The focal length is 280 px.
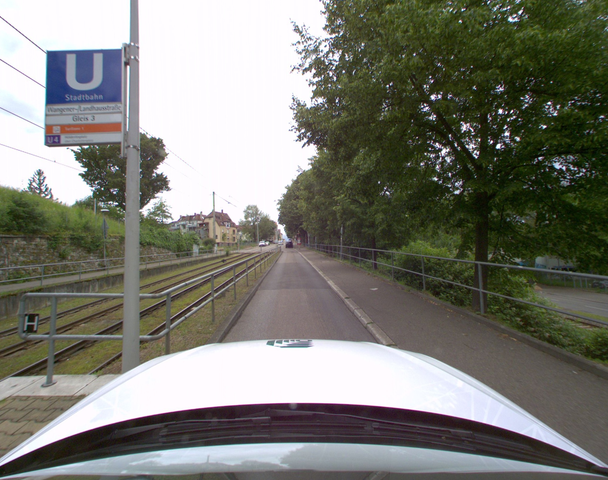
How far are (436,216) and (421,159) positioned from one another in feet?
8.47

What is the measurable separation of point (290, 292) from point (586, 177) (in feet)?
22.3

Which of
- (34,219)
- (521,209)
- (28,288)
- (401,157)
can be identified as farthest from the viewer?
(34,219)

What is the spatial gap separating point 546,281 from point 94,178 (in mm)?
64950

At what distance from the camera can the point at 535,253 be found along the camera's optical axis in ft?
23.7

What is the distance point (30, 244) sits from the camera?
13.0m

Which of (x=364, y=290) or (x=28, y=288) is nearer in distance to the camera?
(x=364, y=290)

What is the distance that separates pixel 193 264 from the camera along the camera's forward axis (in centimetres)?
2690

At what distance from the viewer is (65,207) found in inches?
714

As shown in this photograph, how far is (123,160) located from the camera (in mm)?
2485

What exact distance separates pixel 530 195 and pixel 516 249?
1928mm

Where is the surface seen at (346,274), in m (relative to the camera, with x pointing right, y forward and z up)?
(1.65, 11.27, -1.34)

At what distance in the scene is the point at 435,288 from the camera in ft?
46.2

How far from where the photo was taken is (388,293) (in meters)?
7.20

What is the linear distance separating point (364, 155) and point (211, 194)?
47.9 metres

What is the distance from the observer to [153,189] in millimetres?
32122

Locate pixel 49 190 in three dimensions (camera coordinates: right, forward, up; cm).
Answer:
(-5916, 6078, 1122)

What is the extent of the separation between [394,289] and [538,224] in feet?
10.9

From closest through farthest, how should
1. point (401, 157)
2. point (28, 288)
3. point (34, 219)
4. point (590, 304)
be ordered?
point (401, 157) → point (28, 288) → point (34, 219) → point (590, 304)

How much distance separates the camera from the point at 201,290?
13.7m

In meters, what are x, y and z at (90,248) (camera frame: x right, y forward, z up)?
(-13.50, 16.79, -0.54)

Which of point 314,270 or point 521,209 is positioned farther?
point 314,270

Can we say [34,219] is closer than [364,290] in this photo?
No
